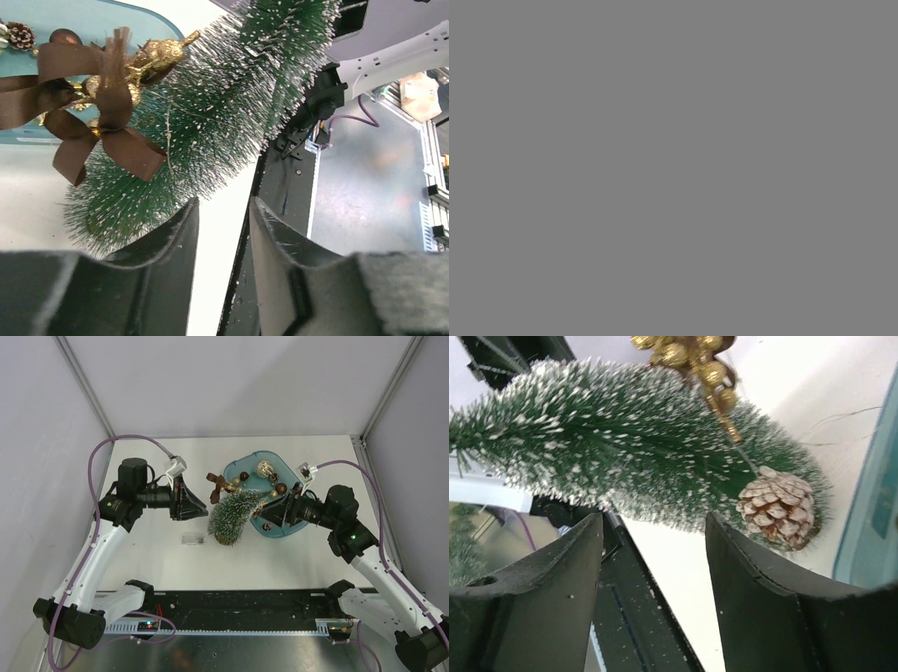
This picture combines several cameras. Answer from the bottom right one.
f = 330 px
Question: hand lined up w/ the gold berry sprig at column 686, row 347 to within 0.7 inches? Return a boolean.
Answer: False

Question: Current distance from fingertips to the frosted pinecone at column 776, row 506 (inches)?
Answer: The gap is 5.6 inches.

Question: From the tips of the fingers, how far forward along the approach axis is the gold berry sprig at column 686, row 347 (inches)?
Answer: 4.0 inches ahead.

